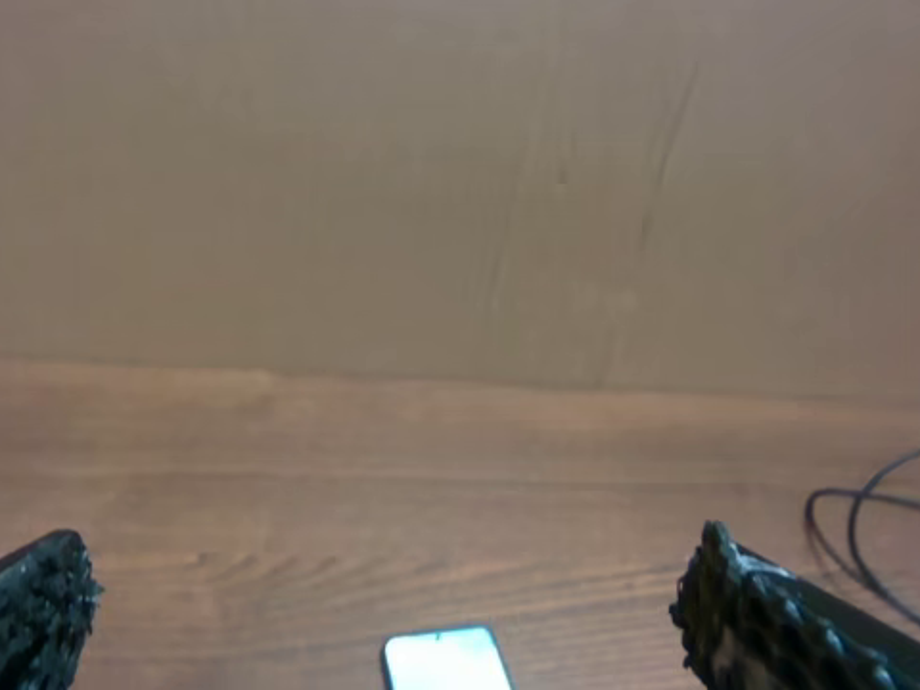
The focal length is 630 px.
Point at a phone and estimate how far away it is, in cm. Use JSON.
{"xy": [437, 660], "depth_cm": 39.4}
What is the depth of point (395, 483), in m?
0.545
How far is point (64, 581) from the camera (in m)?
0.088
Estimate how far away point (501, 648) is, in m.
0.415
